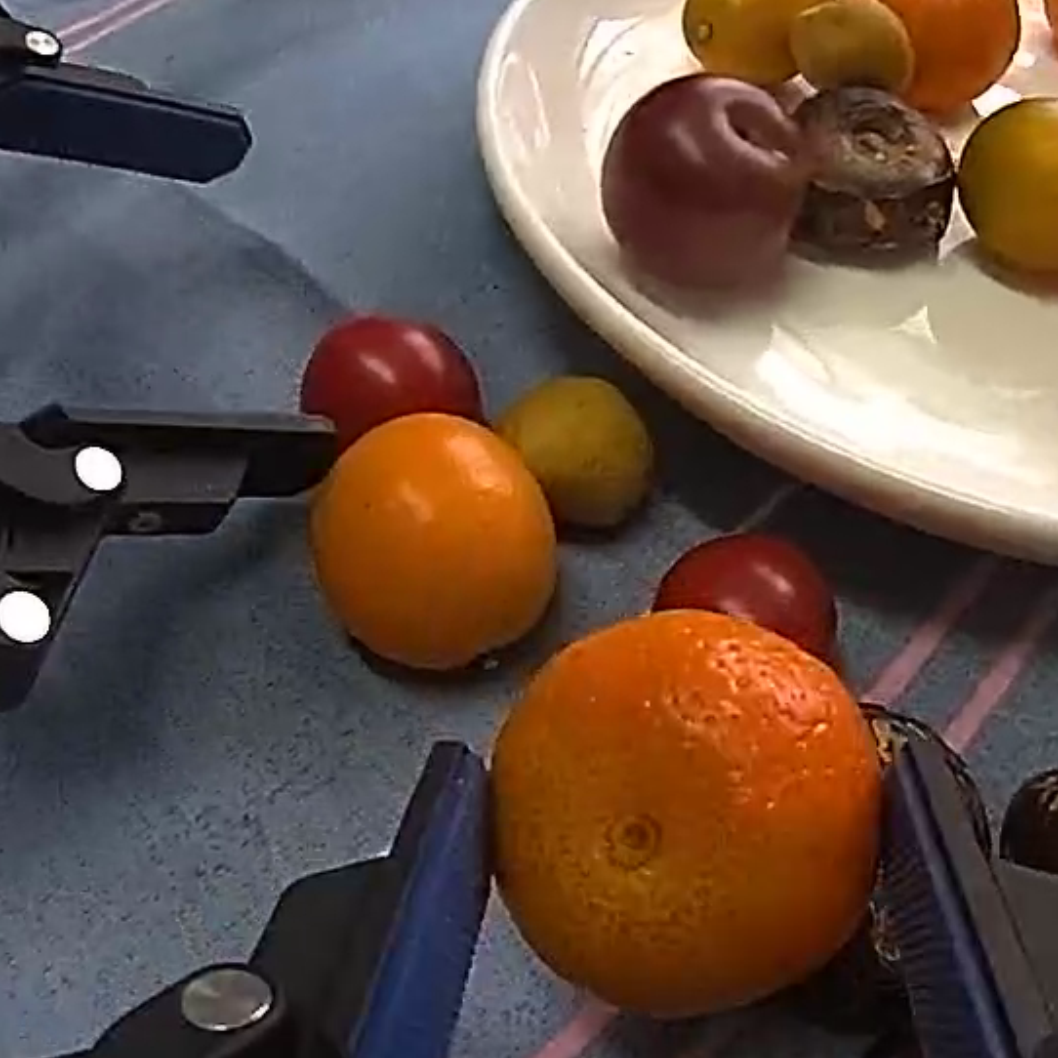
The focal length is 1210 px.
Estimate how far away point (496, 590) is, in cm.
17.4
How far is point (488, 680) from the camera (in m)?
0.186
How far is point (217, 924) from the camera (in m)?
0.154
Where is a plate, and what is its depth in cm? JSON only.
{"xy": [947, 397], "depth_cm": 22.6}
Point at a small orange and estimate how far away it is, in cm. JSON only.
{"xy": [686, 766], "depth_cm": 11.2}
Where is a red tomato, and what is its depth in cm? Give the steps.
Location: (371, 369)
Edge pixels: (298, 389), (465, 359)
Apparent size = sqrt((465 - 298)**2 + (389 - 359)**2) = 170 px
Real size ~ 3.0 cm
Depth = focal length * real size / apparent size = 1210 * 3.0 / 170 = 21.4 cm
